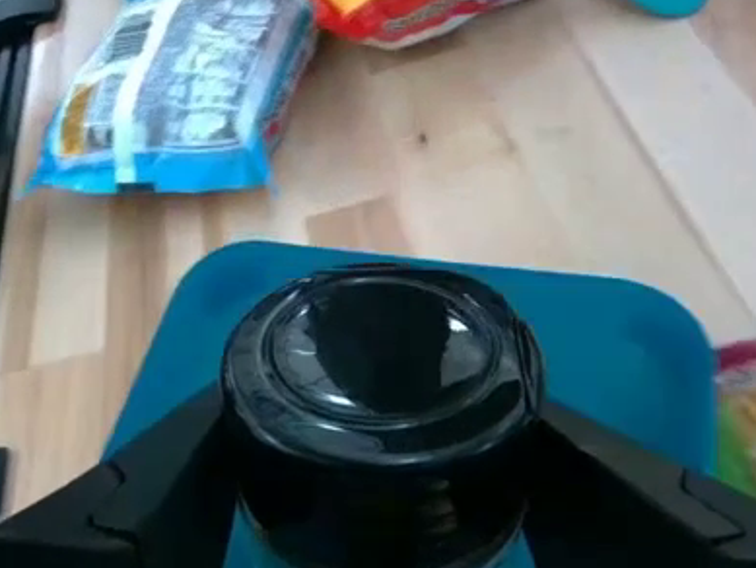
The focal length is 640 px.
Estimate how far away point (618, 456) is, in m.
0.077
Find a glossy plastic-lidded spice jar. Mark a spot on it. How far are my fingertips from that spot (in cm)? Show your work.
Where the fingertips would meet: at (378, 412), depth ~ 10.9 cm
Glossy plastic-lidded spice jar: at (374, 419), depth ~ 7.7 cm
Ahead = object depth - fingertip depth = 7.7 - 10.9 = -3.2 cm
Right of the fingertips ~ -0.4 cm
Down from the fingertips ~ -0.5 cm
Total distance = sqrt(ahead**2 + right**2 + down**2) = sqrt((-3.2)**2 + (-0.4)**2 + (-0.5)**2) = 3.3 cm
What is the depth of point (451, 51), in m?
0.292
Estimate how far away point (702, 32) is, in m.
0.263
